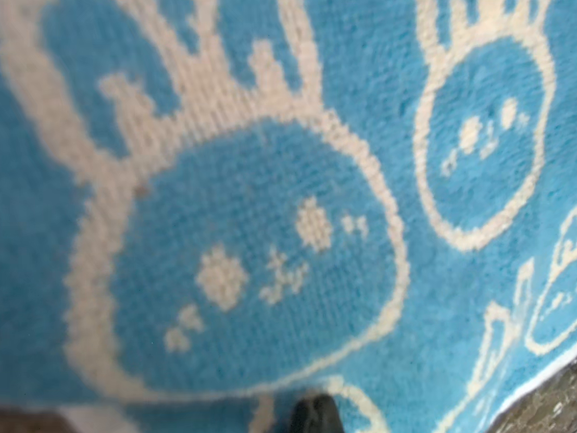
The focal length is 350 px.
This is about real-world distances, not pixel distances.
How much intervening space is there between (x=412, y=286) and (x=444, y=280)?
0.012 m

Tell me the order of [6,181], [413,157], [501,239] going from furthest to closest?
[501,239], [413,157], [6,181]

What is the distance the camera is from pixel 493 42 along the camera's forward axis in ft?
0.235

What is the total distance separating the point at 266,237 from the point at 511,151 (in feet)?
0.221

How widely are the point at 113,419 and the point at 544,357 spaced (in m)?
0.169

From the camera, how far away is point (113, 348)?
2.50 inches

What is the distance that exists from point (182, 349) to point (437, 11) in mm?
77

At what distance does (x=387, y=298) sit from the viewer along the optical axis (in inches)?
3.43

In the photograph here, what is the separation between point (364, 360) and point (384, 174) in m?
0.048

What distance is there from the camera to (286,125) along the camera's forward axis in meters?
0.061

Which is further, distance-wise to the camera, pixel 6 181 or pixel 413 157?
pixel 413 157

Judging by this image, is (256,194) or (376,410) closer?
(256,194)

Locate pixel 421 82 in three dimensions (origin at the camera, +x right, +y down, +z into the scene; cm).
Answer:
(2.6, -2.5, 6.8)

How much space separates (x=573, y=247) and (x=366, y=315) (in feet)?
0.306

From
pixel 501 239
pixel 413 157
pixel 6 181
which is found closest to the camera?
pixel 6 181

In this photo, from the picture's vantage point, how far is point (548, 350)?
5.82 inches

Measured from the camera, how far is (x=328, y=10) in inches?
2.24

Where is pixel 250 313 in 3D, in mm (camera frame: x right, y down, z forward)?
(-7, 18, 72)

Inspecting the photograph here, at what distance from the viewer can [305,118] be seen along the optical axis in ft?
0.203

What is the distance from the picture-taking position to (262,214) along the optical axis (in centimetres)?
6.5

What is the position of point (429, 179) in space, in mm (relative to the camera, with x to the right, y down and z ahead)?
(33, -8, 78)

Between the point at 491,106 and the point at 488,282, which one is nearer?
the point at 491,106

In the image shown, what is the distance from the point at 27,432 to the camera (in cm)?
6.7
